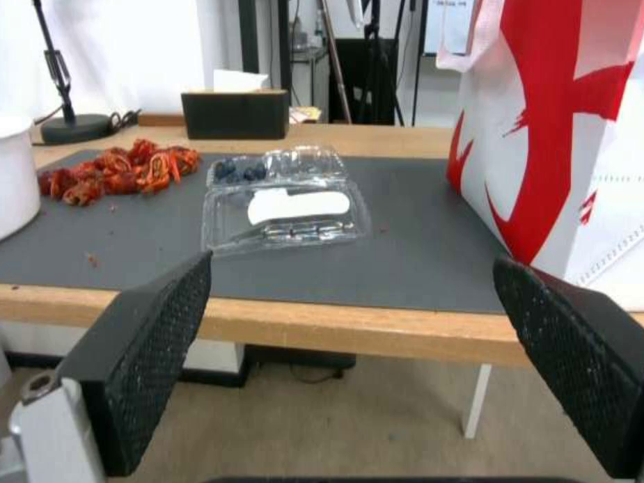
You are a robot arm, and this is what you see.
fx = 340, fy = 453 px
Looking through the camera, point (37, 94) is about 942 mm away.
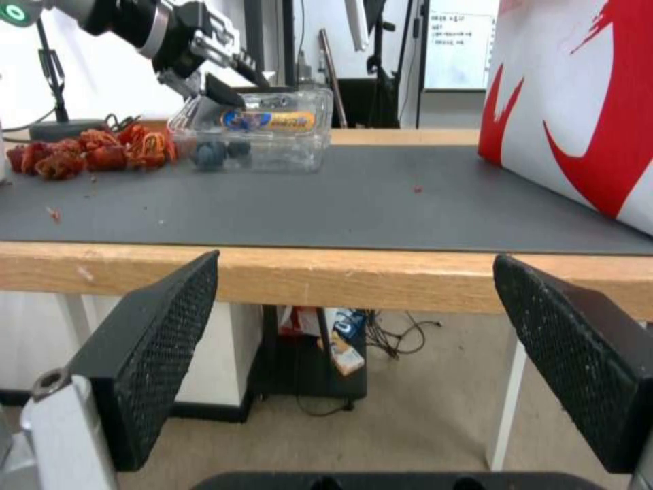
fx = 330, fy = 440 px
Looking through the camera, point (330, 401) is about 1214 mm away.
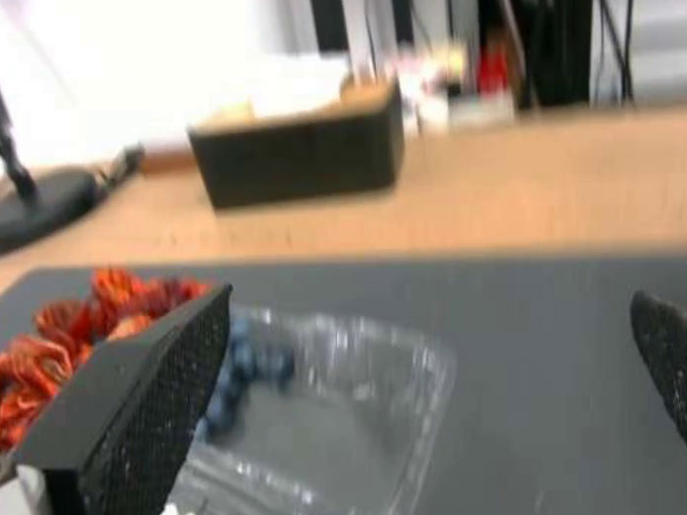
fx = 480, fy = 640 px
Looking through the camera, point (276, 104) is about 557 mm away.
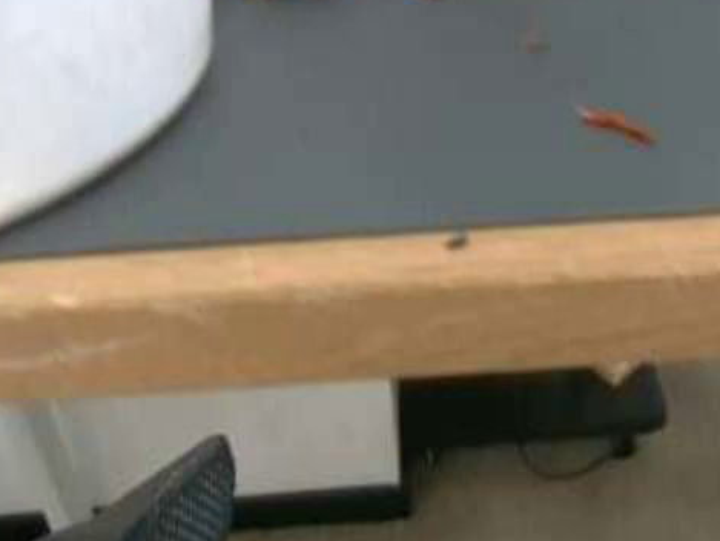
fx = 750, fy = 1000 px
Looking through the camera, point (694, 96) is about 234 mm away.
